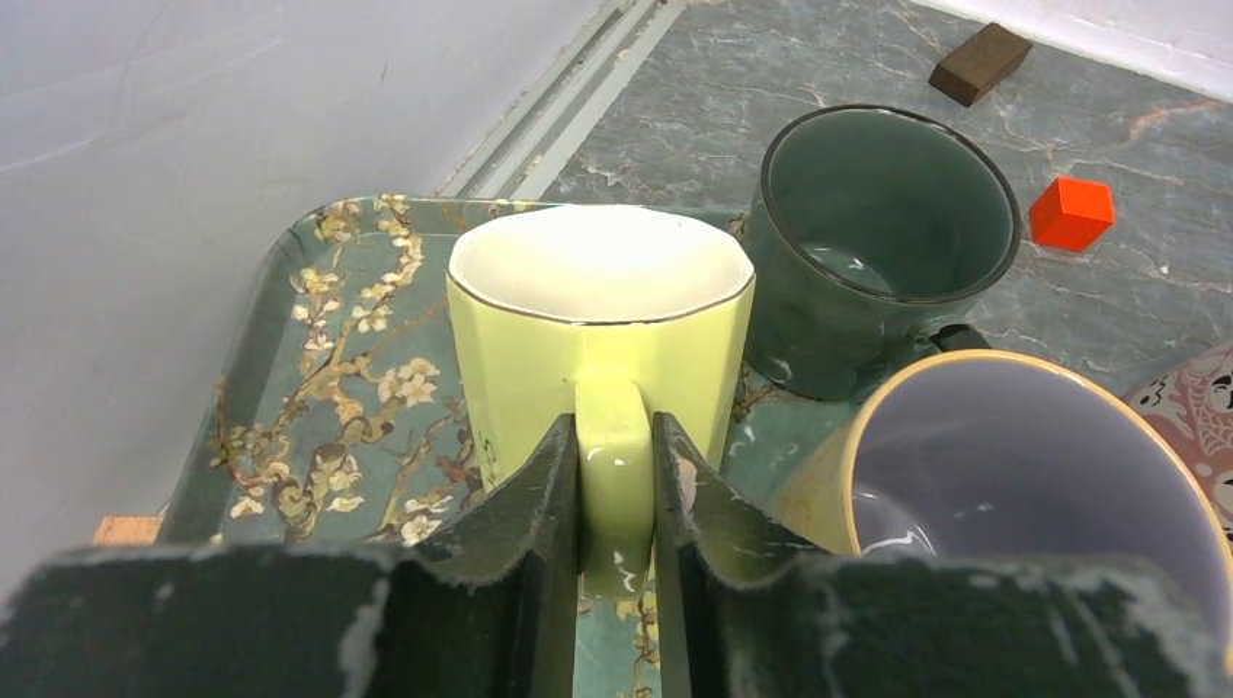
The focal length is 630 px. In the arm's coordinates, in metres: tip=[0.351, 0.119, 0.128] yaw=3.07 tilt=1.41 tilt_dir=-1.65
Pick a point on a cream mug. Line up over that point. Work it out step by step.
Cream mug: at (601, 291)
Going straight down, the gripper lands at: (617, 429)
Error right in the image ≈ -0.004 m
Error up in the image ≈ 0.043 m
Image right, in the arm's axes = (cos(yaw), sin(yaw)) = (cos(3.07), sin(3.07)) = (-0.997, 0.072)
Image up, in the arm's axes = (-sin(yaw), cos(yaw)) = (-0.072, -0.997)
Move = error right * image right + error up * image up = -0.004 * (-0.997, 0.072) + 0.043 * (-0.072, -0.997) = (0.001, -0.043) m
Target = tip + move = (0.351, 0.119) + (0.001, -0.043) = (0.352, 0.076) m
Distance to move = sqrt(0.001^2 + (-0.043)^2) = 0.043 m
Lined up before the move (within 0.02 m)? 0.043 >= 0.02, so no
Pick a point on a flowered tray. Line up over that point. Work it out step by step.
Flowered tray: at (332, 451)
Going straight down, the gripper lands at: (617, 429)
Error right in the image ≈ -0.118 m
Error up in the image ≈ 0.036 m, after correcting for the viewing angle (in raw pixels, the point is below the landing spot)
Image right, in the arm's axes = (cos(yaw), sin(yaw)) = (cos(3.07), sin(3.07)) = (-0.997, 0.072)
Image up, in the arm's axes = (-sin(yaw), cos(yaw)) = (-0.072, -0.997)
Move = error right * image right + error up * image up = -0.118 * (-0.997, 0.072) + 0.036 * (-0.072, -0.997) = (0.115, -0.044) m
Target = tip + move = (0.351, 0.119) + (0.115, -0.044) = (0.466, 0.075) m
Distance to move = sqrt(0.115^2 + (-0.044)^2) = 0.123 m
Lined up before the move (within 0.02 m)? 0.123 >= 0.02, so no
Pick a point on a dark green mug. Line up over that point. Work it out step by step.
Dark green mug: at (884, 226)
Going straight down, the gripper lands at: (617, 429)
Error right in the image ≈ 0.117 m
Error up in the image ≈ 0.125 m
Image right, in the arm's axes = (cos(yaw), sin(yaw)) = (cos(3.07), sin(3.07)) = (-0.997, 0.072)
Image up, in the arm's axes = (-sin(yaw), cos(yaw)) = (-0.072, -0.997)
Move = error right * image right + error up * image up = 0.117 * (-0.997, 0.072) + 0.125 * (-0.072, -0.997) = (-0.126, -0.116) m
Target = tip + move = (0.351, 0.119) + (-0.126, -0.116) = (0.225, 0.003) m
Distance to move = sqrt((-0.126)^2 + (-0.116)^2) = 0.171 m
Lined up before the move (within 0.02 m)? 0.171 >= 0.02, so no
